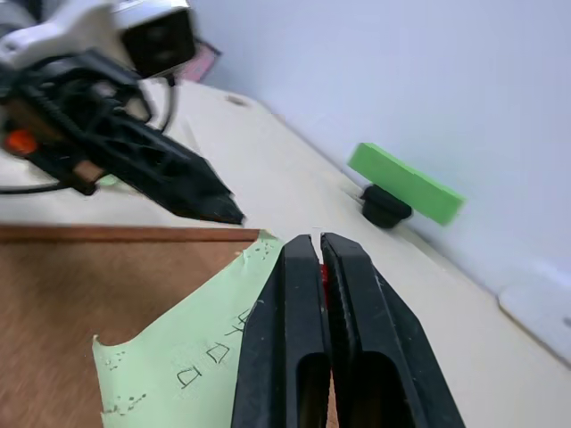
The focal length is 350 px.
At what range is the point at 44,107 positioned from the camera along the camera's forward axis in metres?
0.149

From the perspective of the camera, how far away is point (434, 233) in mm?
629

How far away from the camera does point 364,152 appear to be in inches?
23.50

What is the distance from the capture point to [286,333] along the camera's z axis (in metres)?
0.060

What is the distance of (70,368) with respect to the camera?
0.178 meters

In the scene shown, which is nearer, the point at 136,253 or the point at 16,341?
the point at 16,341

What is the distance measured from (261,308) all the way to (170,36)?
170mm

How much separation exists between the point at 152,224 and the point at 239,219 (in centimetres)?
18.6

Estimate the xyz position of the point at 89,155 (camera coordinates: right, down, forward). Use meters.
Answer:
(-0.089, -0.027, 0.163)

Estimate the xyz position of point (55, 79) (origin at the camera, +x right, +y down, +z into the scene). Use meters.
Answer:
(-0.098, -0.059, 0.152)

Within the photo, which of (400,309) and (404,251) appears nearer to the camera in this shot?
(400,309)

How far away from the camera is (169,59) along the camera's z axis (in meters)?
0.196

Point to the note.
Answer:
[201,352]

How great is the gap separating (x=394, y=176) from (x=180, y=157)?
18.80 inches

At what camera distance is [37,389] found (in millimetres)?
164

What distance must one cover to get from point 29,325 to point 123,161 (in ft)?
0.357

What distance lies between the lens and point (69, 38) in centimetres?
15.9

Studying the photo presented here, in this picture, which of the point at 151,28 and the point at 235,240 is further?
the point at 235,240
